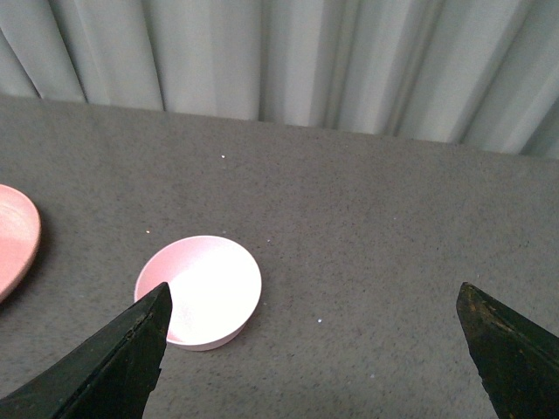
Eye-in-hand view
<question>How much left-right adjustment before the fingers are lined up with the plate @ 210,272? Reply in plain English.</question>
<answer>Something like 8.6 centimeters to the left.</answer>
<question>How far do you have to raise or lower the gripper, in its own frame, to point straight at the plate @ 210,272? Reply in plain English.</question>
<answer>Go 18.3 centimeters down.</answer>
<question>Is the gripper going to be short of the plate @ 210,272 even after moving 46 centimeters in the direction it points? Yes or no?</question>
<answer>No.</answer>
